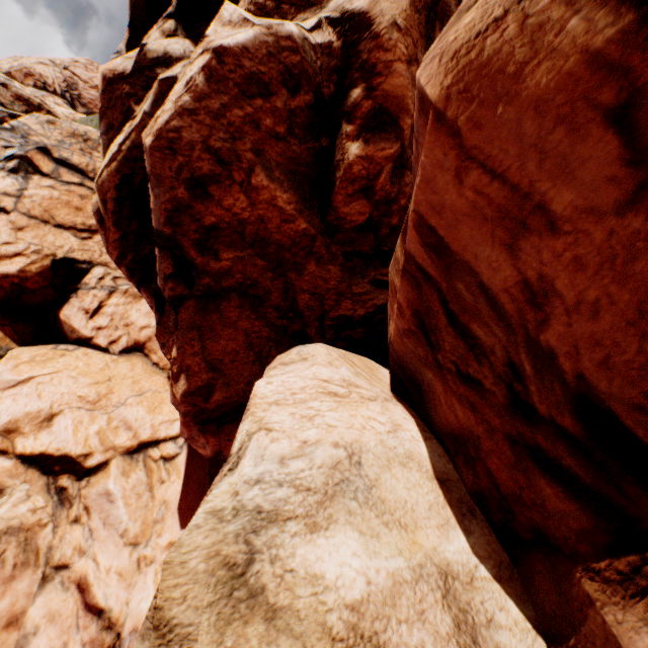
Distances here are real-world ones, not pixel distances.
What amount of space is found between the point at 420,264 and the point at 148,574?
42.1ft

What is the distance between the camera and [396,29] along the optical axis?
16.7ft

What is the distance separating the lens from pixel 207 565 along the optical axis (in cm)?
256

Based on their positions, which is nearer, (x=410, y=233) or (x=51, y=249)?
(x=410, y=233)

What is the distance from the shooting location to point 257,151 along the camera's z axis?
532cm

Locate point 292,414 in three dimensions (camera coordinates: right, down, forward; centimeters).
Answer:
(-37, 105, 374)

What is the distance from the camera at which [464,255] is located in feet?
9.54

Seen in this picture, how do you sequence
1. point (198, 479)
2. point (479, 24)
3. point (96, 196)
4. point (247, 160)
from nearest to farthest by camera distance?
point (479, 24) < point (247, 160) < point (96, 196) < point (198, 479)

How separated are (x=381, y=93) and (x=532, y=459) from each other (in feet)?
18.8

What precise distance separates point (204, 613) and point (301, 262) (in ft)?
17.5

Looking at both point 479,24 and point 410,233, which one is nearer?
point 479,24

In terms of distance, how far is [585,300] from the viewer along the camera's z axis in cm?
234

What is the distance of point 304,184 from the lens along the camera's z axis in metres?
5.90

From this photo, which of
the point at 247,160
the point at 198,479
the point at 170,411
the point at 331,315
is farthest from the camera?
the point at 170,411

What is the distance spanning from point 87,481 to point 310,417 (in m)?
14.0

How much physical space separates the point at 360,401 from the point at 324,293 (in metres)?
3.06

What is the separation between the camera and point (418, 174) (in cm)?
288

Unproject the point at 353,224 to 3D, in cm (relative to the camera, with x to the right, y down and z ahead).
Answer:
(57, -191, 622)

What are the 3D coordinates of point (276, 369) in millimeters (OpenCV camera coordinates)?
(-723, 692, 4973)

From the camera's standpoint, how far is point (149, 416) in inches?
573

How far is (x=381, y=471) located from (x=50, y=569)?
48.2ft

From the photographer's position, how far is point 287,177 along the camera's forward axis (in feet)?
18.6

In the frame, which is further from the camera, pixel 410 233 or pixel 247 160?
pixel 247 160
